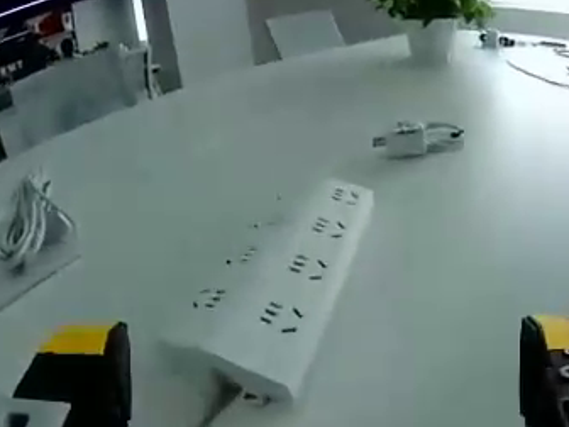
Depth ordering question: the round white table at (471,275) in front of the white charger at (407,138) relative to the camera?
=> yep
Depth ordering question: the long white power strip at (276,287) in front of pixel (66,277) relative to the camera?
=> yep
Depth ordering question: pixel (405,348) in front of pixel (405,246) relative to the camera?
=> yep
